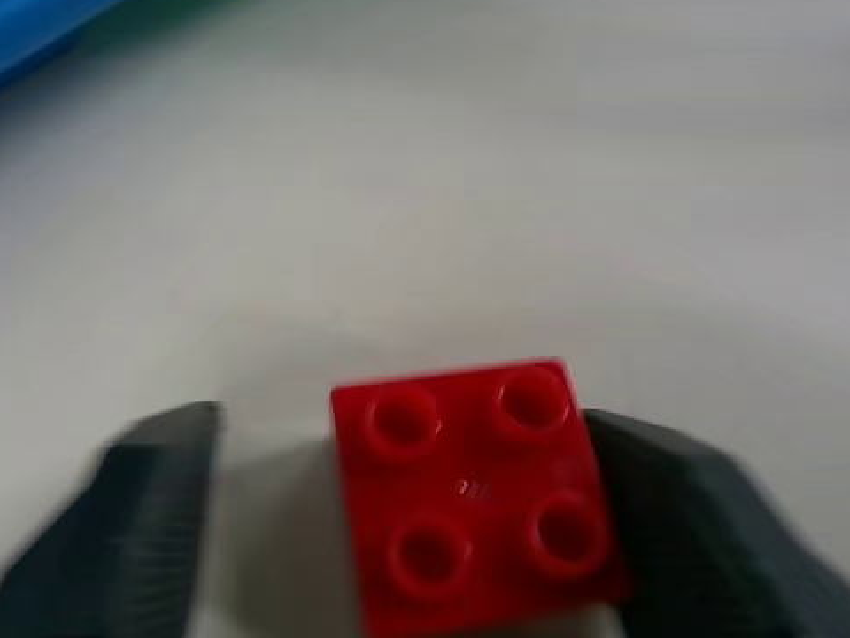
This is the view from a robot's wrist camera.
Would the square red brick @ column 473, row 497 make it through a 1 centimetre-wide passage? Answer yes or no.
no

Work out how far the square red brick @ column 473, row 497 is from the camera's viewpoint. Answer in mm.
87 millimetres

